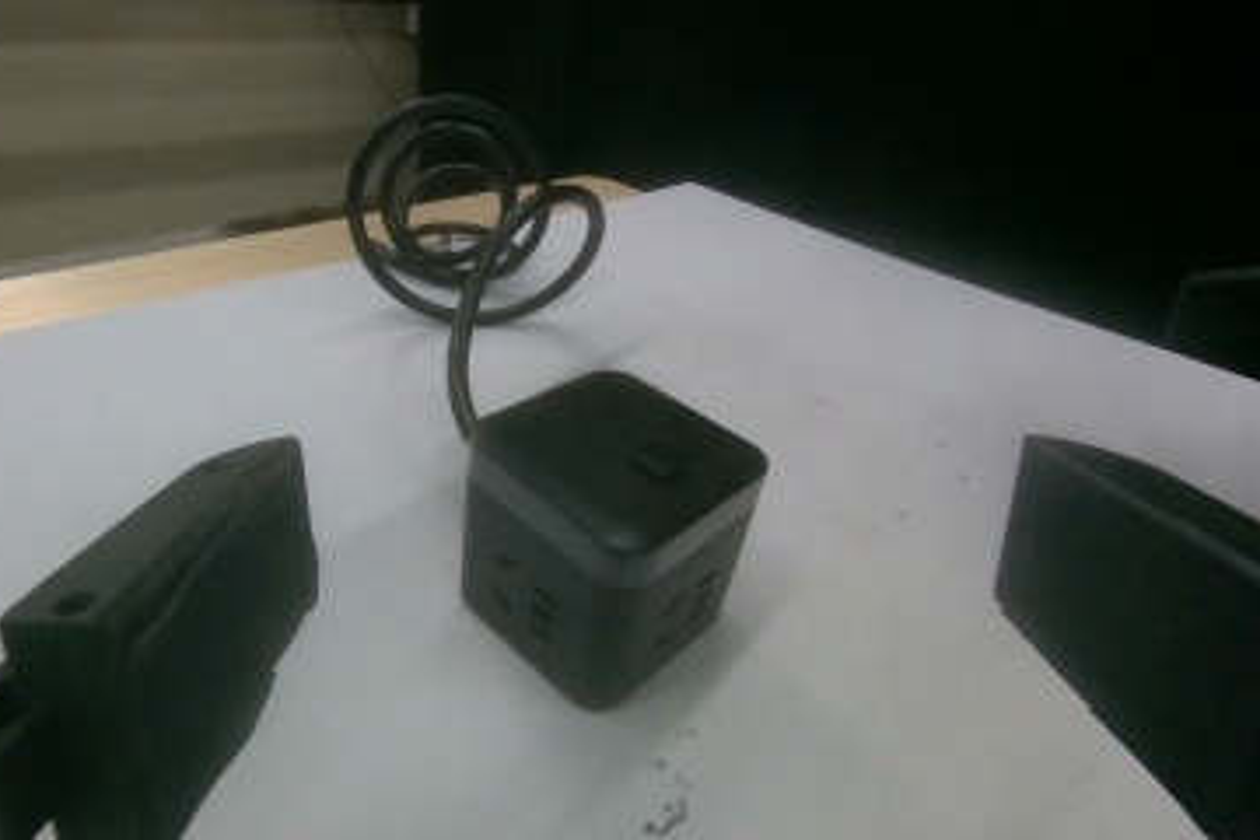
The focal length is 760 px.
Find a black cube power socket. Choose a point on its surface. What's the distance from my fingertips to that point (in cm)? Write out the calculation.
Where the fingertips would meet: at (642, 470), depth ≈ 11.4 cm
Black cube power socket: at (610, 526), depth ≈ 16.5 cm
Forward = object depth − fingertip depth = 16.5 − 11.4 = 5.1 cm
Right of the fingertips ≈ -0.2 cm
Down from the fingertips ≈ 1.5 cm
Total distance = √(forward² + right² + down²) = √(5.1² + (-0.2)² + 1.5²) = 5.3 cm
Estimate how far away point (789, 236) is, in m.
0.52
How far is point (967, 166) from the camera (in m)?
0.72
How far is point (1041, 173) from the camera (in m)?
0.67
